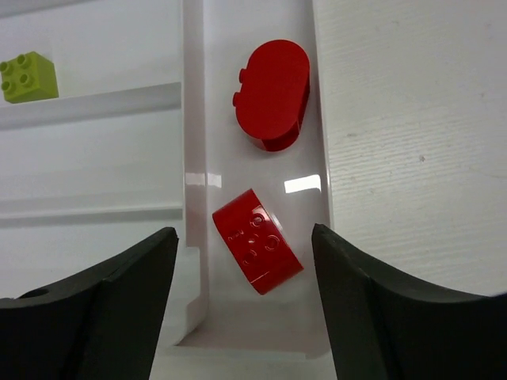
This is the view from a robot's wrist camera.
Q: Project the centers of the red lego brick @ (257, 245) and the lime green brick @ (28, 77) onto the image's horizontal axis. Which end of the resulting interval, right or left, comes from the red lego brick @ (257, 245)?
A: right
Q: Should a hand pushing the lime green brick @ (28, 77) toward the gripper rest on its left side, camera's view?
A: yes
